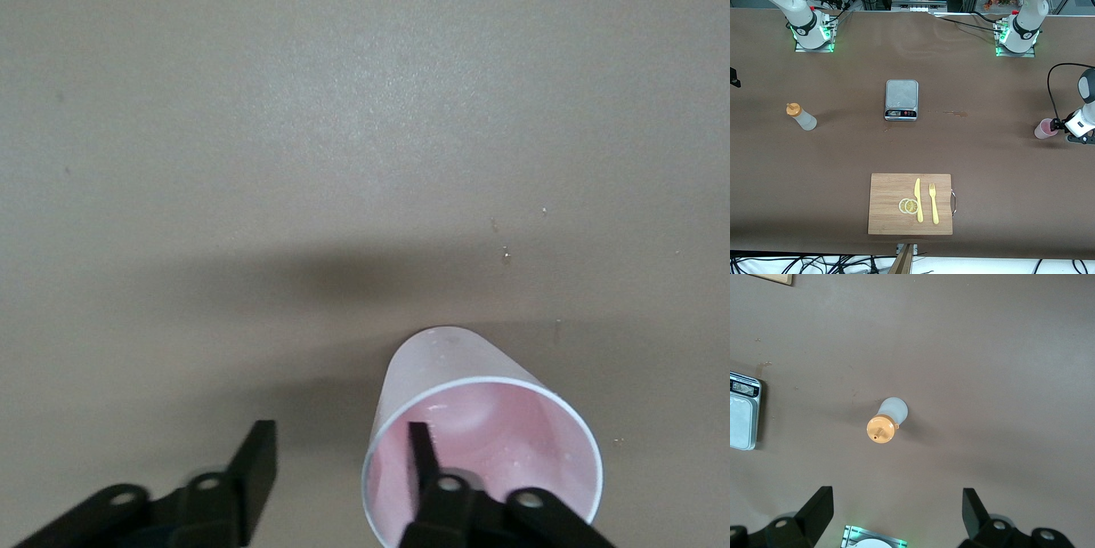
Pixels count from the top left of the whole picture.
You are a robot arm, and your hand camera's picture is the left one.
Find the real distance, not the image one, between point x=430, y=321 and point x=276, y=32.
Options: 3 inches | 2 inches | 6 inches | 4 inches
Answer: 6 inches
Depth-wise, point x=237, y=517 or the pink cup at x=478, y=447: which comes first?
Options: point x=237, y=517 | the pink cup at x=478, y=447
Answer: point x=237, y=517
Looking at this photo, what's the depth of point x=31, y=431?
Options: 4 inches | 9 inches
Answer: 9 inches
Please tell me the depth of point x=448, y=310 as seen from the camera.
Options: 14 inches | 8 inches
Answer: 8 inches
I'd like the distance from the camera to point x=628, y=124.
Options: 8 inches | 4 inches
Answer: 8 inches
